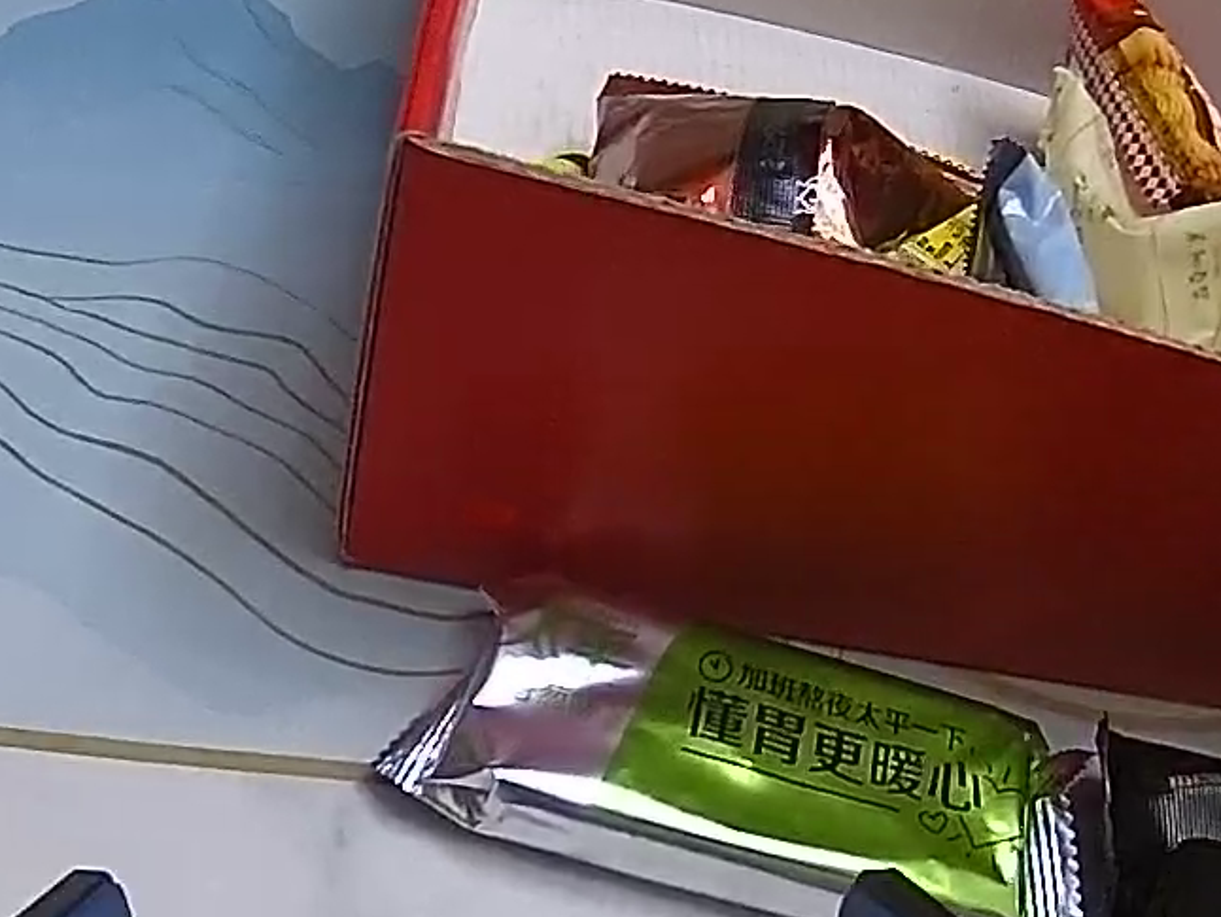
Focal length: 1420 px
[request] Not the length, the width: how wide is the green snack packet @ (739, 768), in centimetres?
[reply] 4.6 centimetres.
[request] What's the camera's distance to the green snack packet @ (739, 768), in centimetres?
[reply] 23.6 centimetres.
